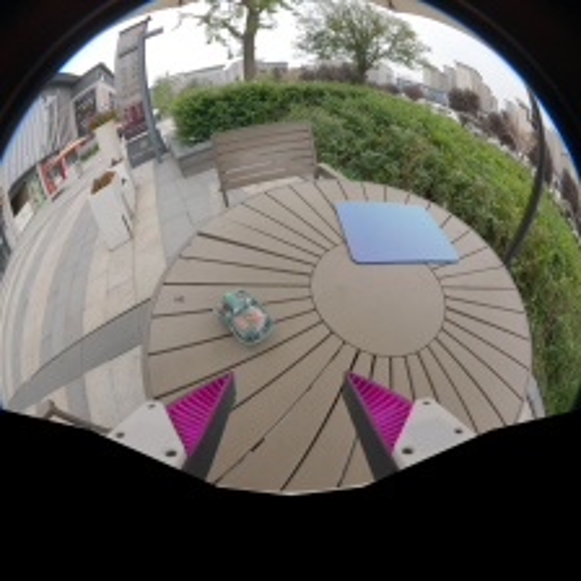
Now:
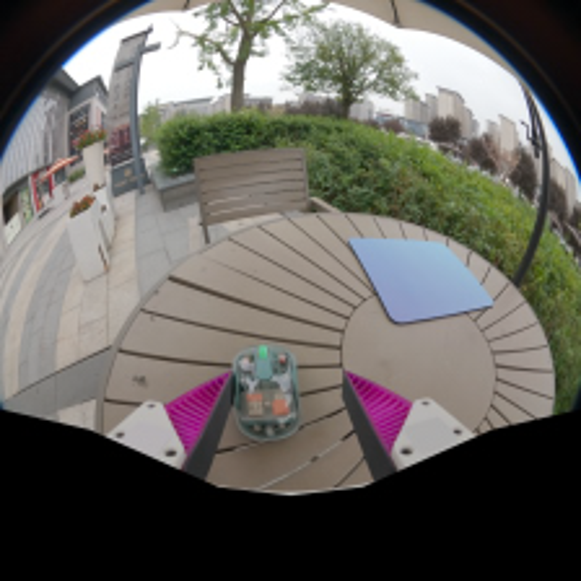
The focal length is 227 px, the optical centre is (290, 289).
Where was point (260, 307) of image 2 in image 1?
[261, 250]
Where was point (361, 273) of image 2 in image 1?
[337, 226]
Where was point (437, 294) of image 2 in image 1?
[399, 245]
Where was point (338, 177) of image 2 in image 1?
[352, 141]
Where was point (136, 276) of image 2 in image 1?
[160, 239]
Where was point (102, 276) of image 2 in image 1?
[127, 242]
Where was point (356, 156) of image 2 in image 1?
[369, 122]
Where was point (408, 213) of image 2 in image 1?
[417, 178]
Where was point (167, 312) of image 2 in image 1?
[197, 256]
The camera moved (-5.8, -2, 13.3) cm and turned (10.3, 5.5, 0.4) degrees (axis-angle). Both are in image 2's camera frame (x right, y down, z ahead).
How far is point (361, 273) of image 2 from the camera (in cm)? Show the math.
In image 1: (337, 226)
Lens distortion: small
Without the rotation = (337, 226) rotated by (-10.3, -5.5, -0.4) degrees = (313, 269)
Shift in x = 313 - 361 = -48 px
Pixels from centre = 313 - 290 = 23 px
Depth = (focal length * move right - pixels from centre * move ahead) / shift = (227 * (-5.8) - 23 * 13.3) / (-48) = (-1316.6 - 305.9) / (-48) = -1622.5 / (-48) = 33.8 cm
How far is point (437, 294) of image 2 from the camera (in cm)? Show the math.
In image 1: (399, 245)
Lens distortion: too large to triangulate
Depth ≈ 31.1 cm
